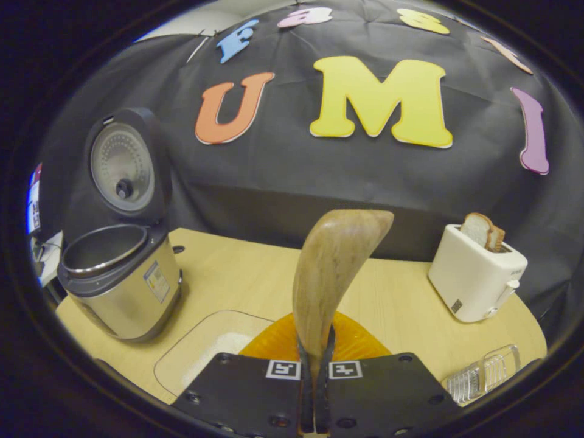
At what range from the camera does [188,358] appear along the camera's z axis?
18.4 cm

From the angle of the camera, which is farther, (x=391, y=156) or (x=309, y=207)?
(x=309, y=207)

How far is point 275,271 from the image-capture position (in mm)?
436

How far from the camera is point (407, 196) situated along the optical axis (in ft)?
1.392

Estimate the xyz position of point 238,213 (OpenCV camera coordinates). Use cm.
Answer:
(-18.0, -2.5, 65.3)

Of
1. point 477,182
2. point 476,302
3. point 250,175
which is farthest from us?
point 250,175

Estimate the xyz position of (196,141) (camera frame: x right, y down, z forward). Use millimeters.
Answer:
(-370, -341, 649)

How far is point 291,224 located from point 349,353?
513 mm

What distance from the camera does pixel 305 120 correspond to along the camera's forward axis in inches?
19.28

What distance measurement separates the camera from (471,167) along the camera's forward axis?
0.321 m

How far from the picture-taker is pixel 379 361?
5.8cm

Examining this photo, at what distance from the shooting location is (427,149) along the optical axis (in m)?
0.370

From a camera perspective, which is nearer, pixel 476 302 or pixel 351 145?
pixel 476 302

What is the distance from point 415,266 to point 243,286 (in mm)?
420

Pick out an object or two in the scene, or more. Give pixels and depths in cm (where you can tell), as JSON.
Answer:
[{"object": "white toaster", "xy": [474, 277], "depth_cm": 22.6}, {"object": "pale mat", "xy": [212, 350], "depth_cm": 20.8}, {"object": "spoon", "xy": [331, 274]}, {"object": "clear ribbed holder", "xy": [486, 372]}, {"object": "cooker", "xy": [121, 283]}]

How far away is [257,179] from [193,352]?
52.5 cm

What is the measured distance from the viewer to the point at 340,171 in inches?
19.05

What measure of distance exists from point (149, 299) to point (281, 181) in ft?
1.516
